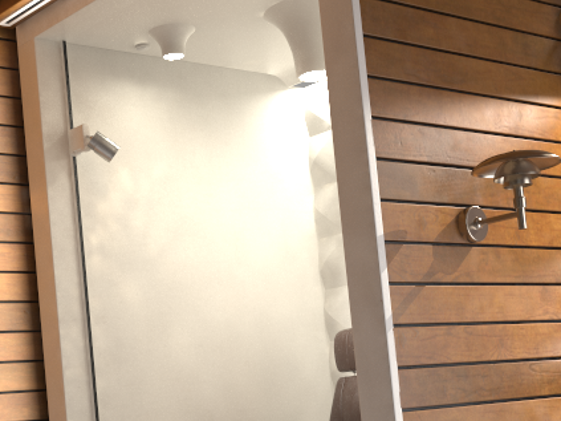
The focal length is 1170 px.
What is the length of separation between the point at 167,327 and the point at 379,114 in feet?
6.54

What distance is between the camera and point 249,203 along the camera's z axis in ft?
19.7

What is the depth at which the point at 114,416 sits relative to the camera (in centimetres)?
517

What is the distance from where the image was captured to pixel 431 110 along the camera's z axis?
13.4ft

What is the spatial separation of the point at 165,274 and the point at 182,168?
0.55 meters

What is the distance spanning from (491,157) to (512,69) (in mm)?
637

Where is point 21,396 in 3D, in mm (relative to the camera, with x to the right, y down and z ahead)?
(-1141, 815, 5072)

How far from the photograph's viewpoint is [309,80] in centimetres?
543

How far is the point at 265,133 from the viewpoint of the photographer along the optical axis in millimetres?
6178

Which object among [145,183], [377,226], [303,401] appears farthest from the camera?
[303,401]

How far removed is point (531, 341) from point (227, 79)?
8.04 ft

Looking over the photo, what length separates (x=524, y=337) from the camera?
4.20 m

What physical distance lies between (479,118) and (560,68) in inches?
23.1

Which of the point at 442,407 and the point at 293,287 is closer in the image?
the point at 442,407

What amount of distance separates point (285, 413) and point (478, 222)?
2.17 metres

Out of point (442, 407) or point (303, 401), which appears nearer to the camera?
point (442, 407)

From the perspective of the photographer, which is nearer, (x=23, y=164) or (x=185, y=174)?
(x=23, y=164)

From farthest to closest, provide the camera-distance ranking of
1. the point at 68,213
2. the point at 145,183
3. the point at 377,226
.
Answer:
1. the point at 145,183
2. the point at 68,213
3. the point at 377,226

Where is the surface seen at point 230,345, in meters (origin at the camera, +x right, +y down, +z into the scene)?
(-0.24, 0.66, 5.73)

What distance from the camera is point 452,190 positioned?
4.07 meters

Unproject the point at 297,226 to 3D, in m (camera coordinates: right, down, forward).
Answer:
(0.09, 0.09, 6.21)

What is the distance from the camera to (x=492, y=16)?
442 cm

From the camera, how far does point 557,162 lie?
13.1 feet
